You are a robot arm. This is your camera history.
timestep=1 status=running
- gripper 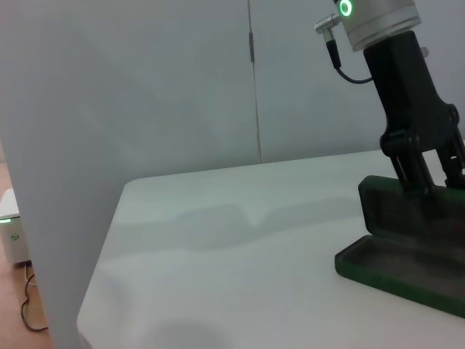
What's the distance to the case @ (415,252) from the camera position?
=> The case @ (415,252) appears at a camera distance of 19.8 in.
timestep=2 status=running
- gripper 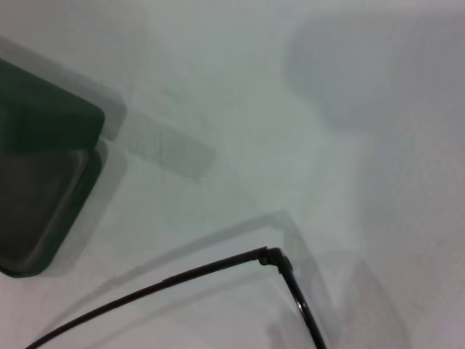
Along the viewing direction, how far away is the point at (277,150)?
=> From the lens, the point at (277,150) is about 9.8 in away.
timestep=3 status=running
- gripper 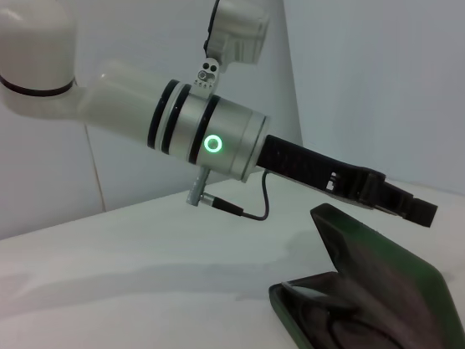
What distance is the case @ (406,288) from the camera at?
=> In this image, the depth of the case @ (406,288) is roughly 12.8 in.
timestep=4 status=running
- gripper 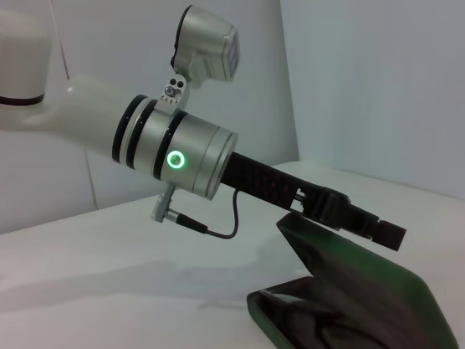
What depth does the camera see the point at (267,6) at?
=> The estimated depth of the point at (267,6) from the camera is 35.0 in.
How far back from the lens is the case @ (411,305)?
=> The case @ (411,305) is at a depth of 12.5 in.
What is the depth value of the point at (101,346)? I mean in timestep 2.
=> Seen from the camera, the point at (101,346) lies at a depth of 9.4 in.
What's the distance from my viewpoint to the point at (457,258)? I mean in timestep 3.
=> The distance between the lens and the point at (457,258) is 19.6 in.
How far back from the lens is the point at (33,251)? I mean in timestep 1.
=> The scene depth at the point at (33,251) is 32.2 in.
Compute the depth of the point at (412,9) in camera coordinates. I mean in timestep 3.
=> The point at (412,9) is at a depth of 24.5 in.
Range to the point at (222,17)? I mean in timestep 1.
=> The distance between the lens and the point at (222,17) is 29.1 in.
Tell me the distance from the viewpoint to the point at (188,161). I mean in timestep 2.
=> Measured from the camera, the point at (188,161) is 9.8 in away.
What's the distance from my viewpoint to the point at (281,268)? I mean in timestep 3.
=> Measured from the camera, the point at (281,268) is 20.8 in away.
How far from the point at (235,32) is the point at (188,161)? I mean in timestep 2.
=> The point at (188,161) and the point at (235,32) are 2.8 in apart.
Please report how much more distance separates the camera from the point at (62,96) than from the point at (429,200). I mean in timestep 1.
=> How much farther the point at (62,96) is than the point at (429,200) from the camera: 10.4 in.
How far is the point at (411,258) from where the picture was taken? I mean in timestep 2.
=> The image puts the point at (411,258) at a depth of 9.3 in.
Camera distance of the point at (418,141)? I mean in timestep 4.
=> The distance between the camera and the point at (418,141) comes out to 26.1 in.
